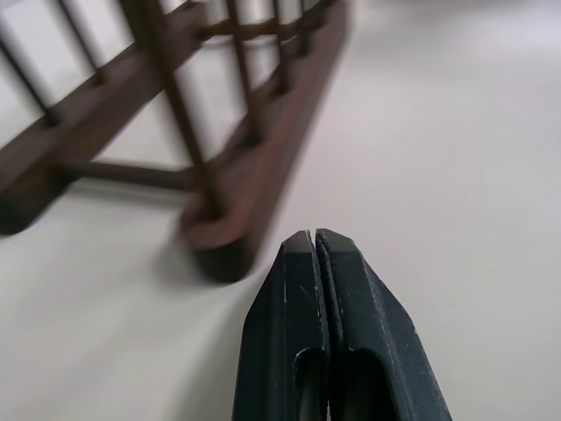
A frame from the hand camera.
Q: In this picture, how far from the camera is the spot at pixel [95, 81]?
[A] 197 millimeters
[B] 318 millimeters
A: A
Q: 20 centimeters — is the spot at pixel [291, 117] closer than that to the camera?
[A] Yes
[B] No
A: A
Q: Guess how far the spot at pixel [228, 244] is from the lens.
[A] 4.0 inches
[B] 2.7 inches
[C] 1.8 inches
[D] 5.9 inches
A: A
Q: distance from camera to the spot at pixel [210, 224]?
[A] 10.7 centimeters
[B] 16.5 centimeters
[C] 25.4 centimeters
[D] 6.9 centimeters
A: A
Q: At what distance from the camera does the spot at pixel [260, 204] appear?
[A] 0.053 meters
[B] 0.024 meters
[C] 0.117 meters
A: C
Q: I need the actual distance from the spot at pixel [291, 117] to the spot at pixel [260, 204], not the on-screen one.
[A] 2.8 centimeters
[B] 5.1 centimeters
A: B
